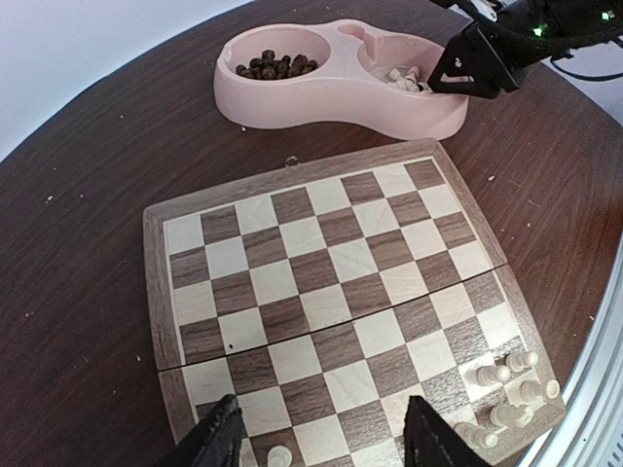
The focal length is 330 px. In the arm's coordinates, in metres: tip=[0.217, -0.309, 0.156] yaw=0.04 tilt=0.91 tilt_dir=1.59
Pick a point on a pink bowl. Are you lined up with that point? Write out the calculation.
Pink bowl: at (355, 53)
Going straight down, the gripper lands at: (319, 407)
Error right in the image ≈ 0.036 m
Error up in the image ≈ 0.341 m
Image right, in the arm's axes = (cos(yaw), sin(yaw)) = (cos(0.04), sin(0.04)) = (0.999, 0.040)
Image up, in the arm's axes = (-sin(yaw), cos(yaw)) = (-0.040, 0.999)
Move = error right * image right + error up * image up = 0.036 * (0.999, 0.040) + 0.341 * (-0.040, 0.999) = (0.022, 0.342) m
Target = tip + move = (0.217, -0.309) + (0.022, 0.342) = (0.239, 0.033) m
Distance to move = sqrt(0.022^2 + 0.342^2) = 0.343 m
Lined up (within 0.02 m)? 0.343 >= 0.02, so no
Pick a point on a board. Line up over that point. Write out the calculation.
Board: at (334, 289)
Going straight down, the gripper lands at: (319, 407)
Error right in the image ≈ 0.009 m
Error up in the image ≈ 0.084 m
Image right, in the arm's axes = (cos(yaw), sin(yaw)) = (cos(0.04), sin(0.04)) = (0.999, 0.040)
Image up, in the arm's axes = (-sin(yaw), cos(yaw)) = (-0.040, 0.999)
Move = error right * image right + error up * image up = 0.009 * (0.999, 0.040) + 0.084 * (-0.040, 0.999) = (0.006, 0.084) m
Target = tip + move = (0.217, -0.309) + (0.006, 0.084) = (0.223, -0.225) m
Distance to move = sqrt(0.006^2 + 0.084^2) = 0.084 m
Already lined up (within 0.02 m)? 0.084 >= 0.02, so no
